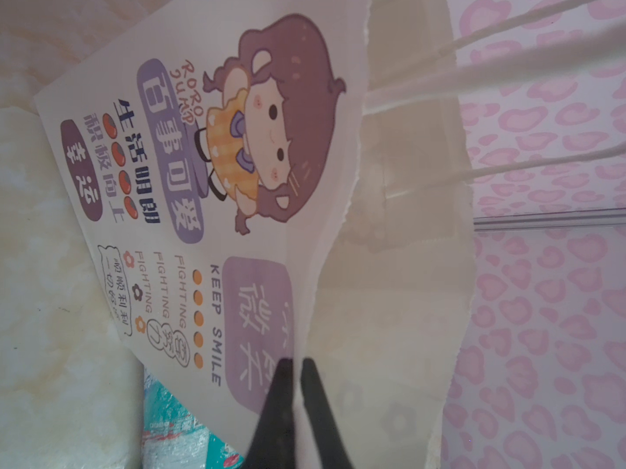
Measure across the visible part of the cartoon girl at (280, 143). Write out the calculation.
Actual size ≈ 5.8 cm
Opposite edges: (239, 39), (304, 204)
Size in pixels = √((304 - 239)² + (204 - 39)²) = 177 px
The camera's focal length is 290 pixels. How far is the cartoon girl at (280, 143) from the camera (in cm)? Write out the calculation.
Depth = focal length × actual size / size in pixels = 290 × 5.8 / 177 = 9.5 cm
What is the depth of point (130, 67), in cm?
14.7
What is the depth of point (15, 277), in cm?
22.6
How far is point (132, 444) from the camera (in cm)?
27.2
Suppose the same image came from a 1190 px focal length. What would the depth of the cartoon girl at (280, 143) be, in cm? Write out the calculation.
Depth = focal length × actual size / size in pixels = 1190 × 5.8 / 177 = 39.0 cm
